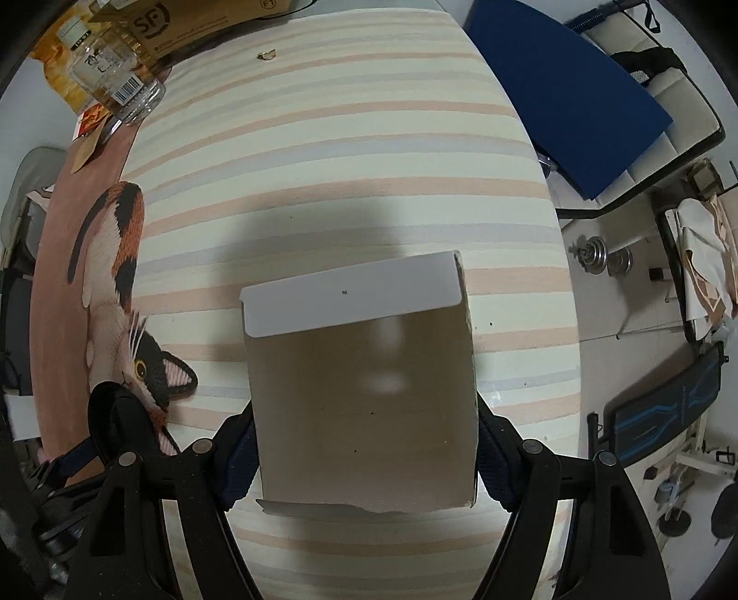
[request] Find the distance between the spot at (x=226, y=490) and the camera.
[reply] 62 millimeters.
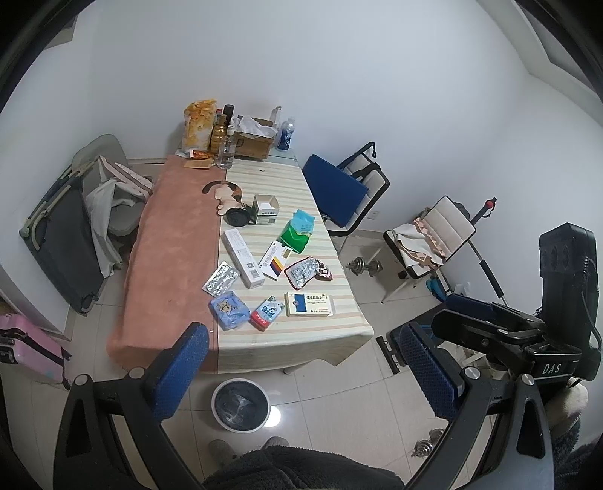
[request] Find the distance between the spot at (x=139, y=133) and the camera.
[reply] 938 millimeters.
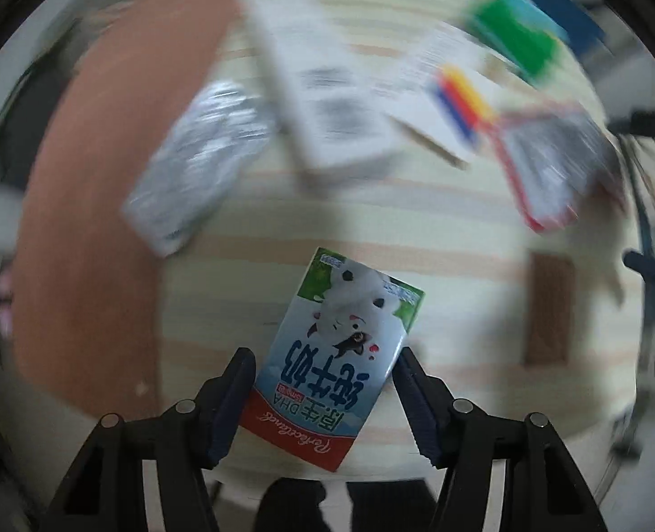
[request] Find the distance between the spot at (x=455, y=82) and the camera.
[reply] 154 millimeters.
